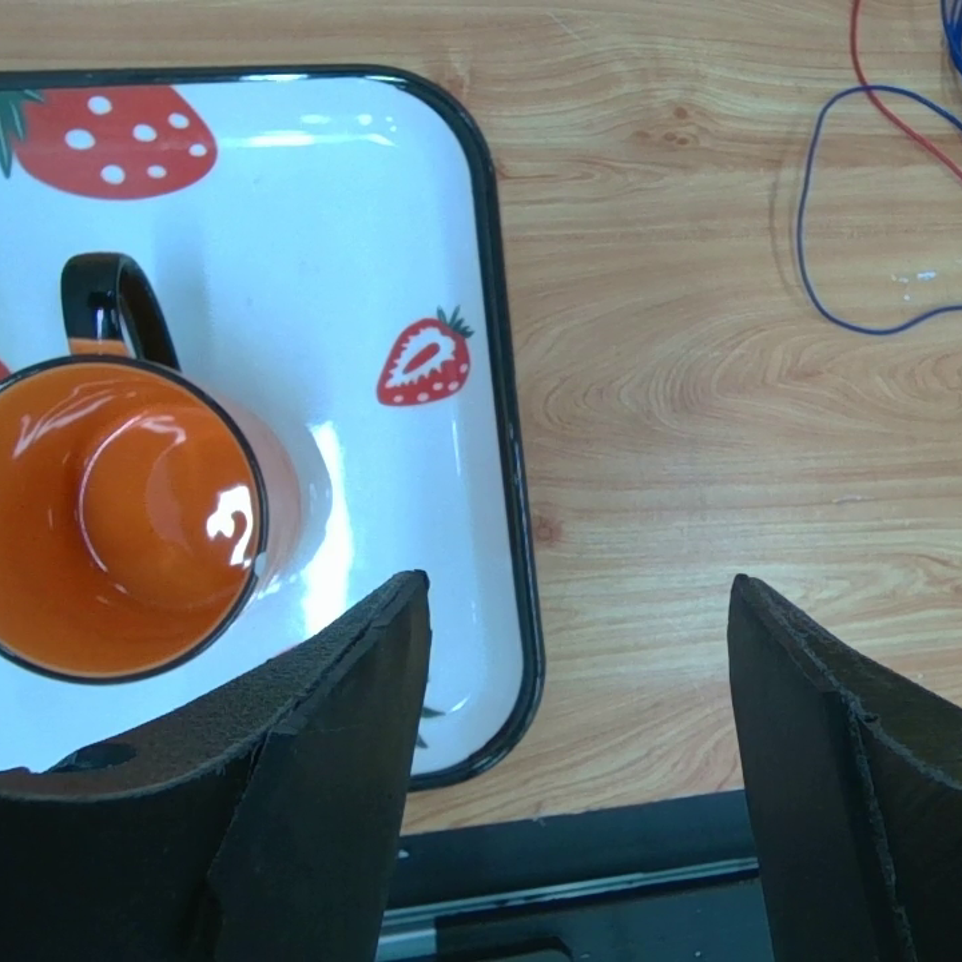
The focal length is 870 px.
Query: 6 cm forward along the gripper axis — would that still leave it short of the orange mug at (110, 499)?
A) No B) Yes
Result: B) Yes
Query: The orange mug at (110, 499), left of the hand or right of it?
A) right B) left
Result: B) left
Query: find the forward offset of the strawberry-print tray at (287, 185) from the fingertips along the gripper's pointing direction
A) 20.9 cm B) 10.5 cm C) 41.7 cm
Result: A) 20.9 cm
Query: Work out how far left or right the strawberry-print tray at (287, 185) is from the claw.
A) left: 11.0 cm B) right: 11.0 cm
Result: A) left: 11.0 cm
